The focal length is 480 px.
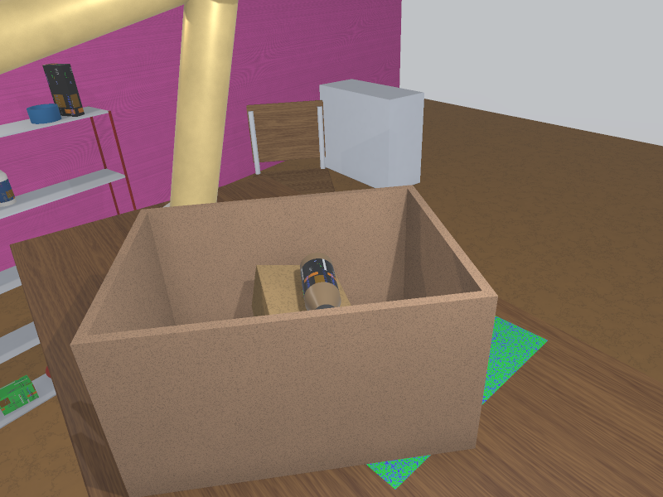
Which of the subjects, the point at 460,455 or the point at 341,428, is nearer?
the point at 341,428

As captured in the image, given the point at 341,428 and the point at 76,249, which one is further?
the point at 76,249

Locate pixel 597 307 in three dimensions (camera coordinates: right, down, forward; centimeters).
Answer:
(127.3, 28.4, 231.6)

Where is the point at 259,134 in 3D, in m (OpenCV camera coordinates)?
(-0.402, -0.639, 2.711)

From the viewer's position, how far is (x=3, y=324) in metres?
2.404

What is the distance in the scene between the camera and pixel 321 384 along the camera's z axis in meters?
0.495

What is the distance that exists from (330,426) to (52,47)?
1.898 feet

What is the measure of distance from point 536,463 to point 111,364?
474 mm

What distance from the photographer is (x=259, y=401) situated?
0.495m

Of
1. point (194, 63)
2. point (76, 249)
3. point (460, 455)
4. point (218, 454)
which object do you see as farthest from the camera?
point (76, 249)

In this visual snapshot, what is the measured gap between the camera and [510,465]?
0.555 meters

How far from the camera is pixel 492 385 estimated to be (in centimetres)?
66.3

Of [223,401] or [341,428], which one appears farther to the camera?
[341,428]

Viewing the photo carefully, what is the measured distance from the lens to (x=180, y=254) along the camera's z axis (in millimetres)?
723

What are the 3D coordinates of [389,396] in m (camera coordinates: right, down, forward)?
(0.062, 0.158, 0.516)

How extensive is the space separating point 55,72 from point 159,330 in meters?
1.637

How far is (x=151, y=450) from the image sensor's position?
1.666ft

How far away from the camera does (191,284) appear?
750mm

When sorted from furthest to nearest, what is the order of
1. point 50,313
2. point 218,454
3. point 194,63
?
point 50,313 → point 194,63 → point 218,454

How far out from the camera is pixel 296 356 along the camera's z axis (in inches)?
18.62

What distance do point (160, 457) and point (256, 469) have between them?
4.14 inches

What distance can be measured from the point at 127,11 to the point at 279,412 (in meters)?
0.539

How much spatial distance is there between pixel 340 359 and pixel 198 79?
0.464m
